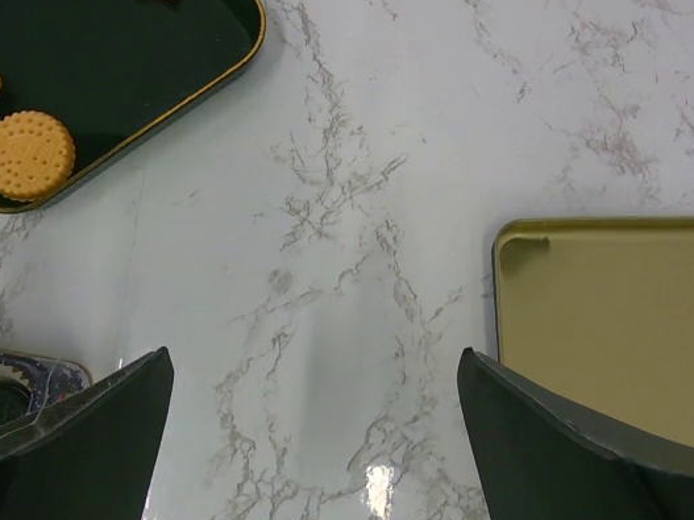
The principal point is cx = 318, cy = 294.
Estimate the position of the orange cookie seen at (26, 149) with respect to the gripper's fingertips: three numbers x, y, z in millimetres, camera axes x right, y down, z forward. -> (-151, -97, 117)
